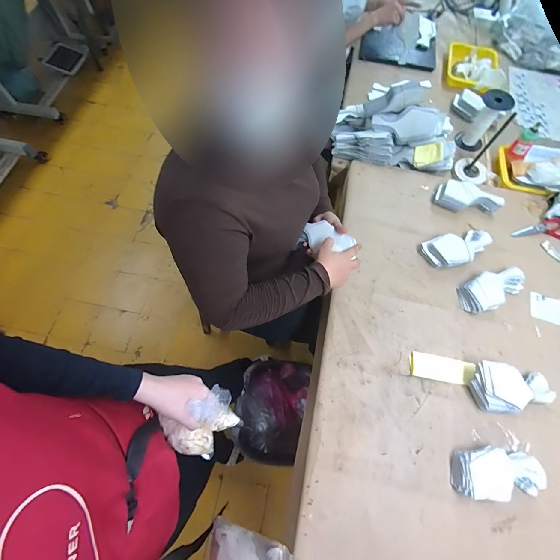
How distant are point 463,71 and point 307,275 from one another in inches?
44.51

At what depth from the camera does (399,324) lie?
0.76 meters

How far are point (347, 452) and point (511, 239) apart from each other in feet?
2.46

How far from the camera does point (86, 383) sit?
0.41 m

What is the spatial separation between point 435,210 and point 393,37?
76.8 cm

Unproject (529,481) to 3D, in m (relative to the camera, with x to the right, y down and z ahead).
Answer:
(0.513, 0.413, 0.612)

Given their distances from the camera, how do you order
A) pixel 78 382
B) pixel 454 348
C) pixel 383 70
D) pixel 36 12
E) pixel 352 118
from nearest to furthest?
pixel 78 382 < pixel 454 348 < pixel 352 118 < pixel 383 70 < pixel 36 12

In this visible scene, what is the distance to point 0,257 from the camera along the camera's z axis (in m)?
1.46

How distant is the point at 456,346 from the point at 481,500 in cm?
31.2

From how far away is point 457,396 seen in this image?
684 millimetres

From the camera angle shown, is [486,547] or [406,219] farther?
[406,219]

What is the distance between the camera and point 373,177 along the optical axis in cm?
92.5

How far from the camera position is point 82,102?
1738 millimetres

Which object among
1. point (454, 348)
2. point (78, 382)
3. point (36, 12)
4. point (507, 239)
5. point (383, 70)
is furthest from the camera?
point (36, 12)

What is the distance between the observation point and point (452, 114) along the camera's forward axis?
1107 mm

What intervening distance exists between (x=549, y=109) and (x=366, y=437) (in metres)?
1.35

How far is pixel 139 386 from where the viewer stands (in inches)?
17.23

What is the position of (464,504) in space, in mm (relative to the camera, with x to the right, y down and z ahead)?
(377, 459, 607)

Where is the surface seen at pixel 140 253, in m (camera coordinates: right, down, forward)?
(-0.727, -0.139, 1.548)

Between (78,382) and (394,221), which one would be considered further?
(394,221)

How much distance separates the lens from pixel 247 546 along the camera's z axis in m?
0.46

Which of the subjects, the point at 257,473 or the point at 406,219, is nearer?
the point at 406,219

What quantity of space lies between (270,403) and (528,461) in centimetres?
67.6
